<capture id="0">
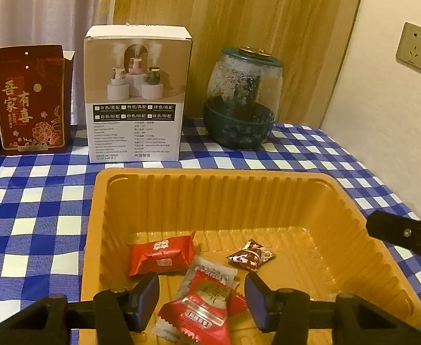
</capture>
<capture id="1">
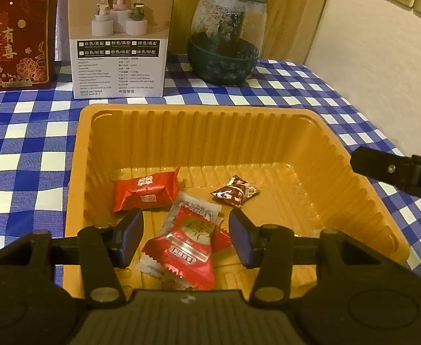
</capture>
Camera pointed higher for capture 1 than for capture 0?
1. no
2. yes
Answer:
1.
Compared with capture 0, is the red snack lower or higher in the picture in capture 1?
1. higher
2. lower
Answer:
1.
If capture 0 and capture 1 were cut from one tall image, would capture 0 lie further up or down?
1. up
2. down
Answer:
1.
